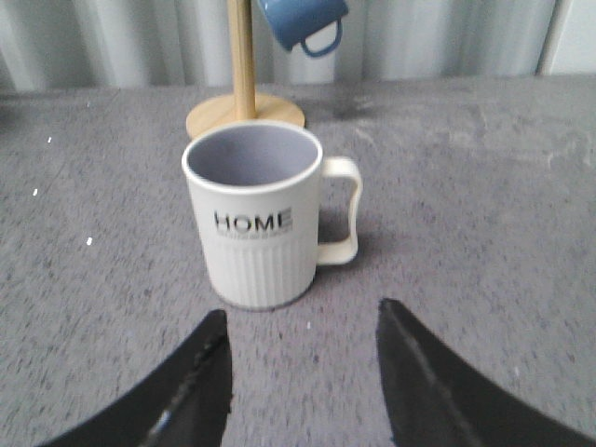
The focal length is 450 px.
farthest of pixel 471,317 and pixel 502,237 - pixel 502,237
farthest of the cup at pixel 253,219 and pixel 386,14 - pixel 386,14
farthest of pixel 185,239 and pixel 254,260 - pixel 185,239
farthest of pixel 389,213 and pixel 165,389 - pixel 389,213
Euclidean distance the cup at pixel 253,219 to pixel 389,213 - 16.3 centimeters
